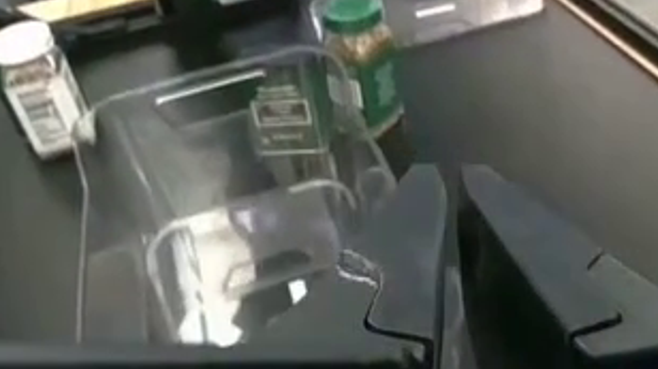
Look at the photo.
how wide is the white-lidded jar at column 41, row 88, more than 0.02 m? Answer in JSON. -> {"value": true}
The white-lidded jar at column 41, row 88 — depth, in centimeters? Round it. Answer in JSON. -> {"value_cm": 43}
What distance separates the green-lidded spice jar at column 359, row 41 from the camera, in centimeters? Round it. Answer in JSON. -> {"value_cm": 42}
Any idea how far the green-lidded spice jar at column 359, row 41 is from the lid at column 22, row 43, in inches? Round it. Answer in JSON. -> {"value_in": 8}
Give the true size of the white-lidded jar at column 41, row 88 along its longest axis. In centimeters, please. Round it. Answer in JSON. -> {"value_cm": 9}
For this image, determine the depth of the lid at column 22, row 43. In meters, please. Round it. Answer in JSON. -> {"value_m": 0.43}
